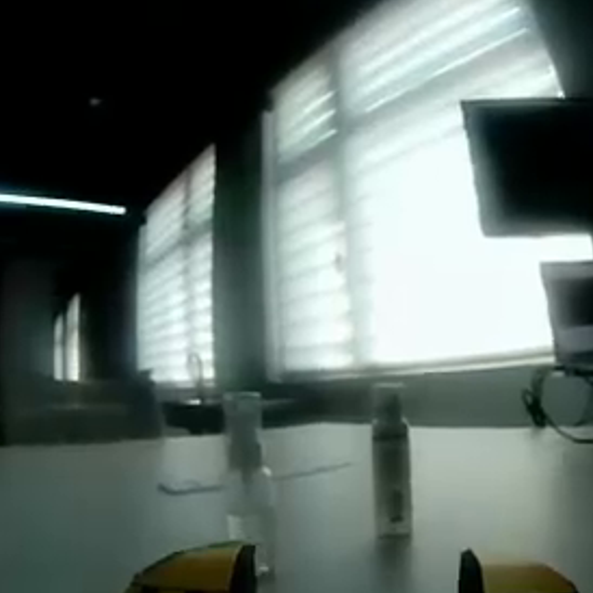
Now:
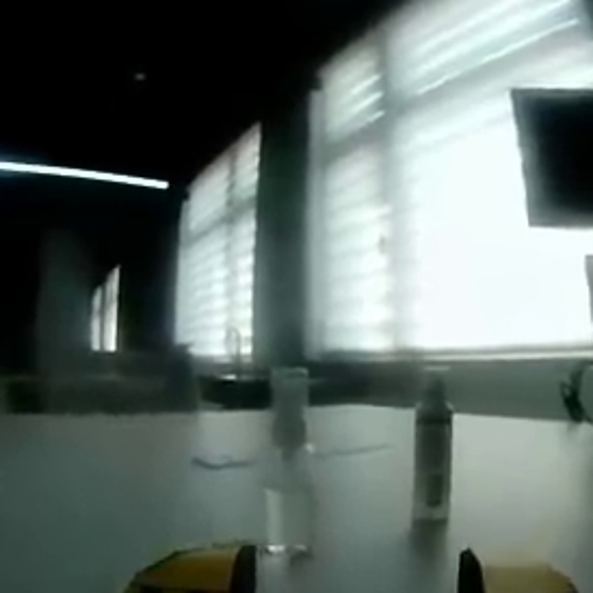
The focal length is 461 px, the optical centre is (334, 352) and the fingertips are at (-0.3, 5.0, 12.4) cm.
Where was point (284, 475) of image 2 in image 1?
[243, 498]
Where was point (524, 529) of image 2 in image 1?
[491, 537]
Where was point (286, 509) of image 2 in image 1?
[246, 532]
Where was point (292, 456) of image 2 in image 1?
[250, 480]
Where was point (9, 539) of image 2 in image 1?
out of view
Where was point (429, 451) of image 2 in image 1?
[387, 467]
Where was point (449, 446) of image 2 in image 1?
[407, 462]
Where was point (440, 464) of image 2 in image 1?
[399, 480]
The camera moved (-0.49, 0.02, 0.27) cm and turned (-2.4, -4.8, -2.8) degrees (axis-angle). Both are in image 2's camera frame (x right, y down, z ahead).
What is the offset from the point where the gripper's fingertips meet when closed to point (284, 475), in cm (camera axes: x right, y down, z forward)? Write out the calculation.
In image 1: (243, 498)
Lens distortion: small
Without the rotation = (243, 498) rotated by (2.4, 4.8, 2.8) degrees = (277, 472)
Disparity in x = 277 − 284 = -7 px, too small to triangulate
Depth by eye ≈ 28.1 cm
Right of the camera ≈ -3.1 cm
Down from the camera ≈ 7.7 cm
Offset = (right, down, depth) − fingertips = (-3.1, 7.7, 28.1) − (-0.3, 5.0, 12.4) = (-2.8, 2.7, 15.7) cm
Would closing now pinch that exact spot? no
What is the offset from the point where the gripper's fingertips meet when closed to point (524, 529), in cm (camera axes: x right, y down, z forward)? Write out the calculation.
In image 1: (491, 537)
Lens distortion: too large to triangulate
Depth by eye ≈ 30.3 cm
Right of the camera ≈ 14.1 cm
Down from the camera ≈ 13.2 cm
Offset = (right, down, depth) − fingertips = (14.1, 13.2, 30.3) − (-0.3, 5.0, 12.4) = (14.4, 8.2, 17.9) cm
Would closing now pinch that exact spot? no
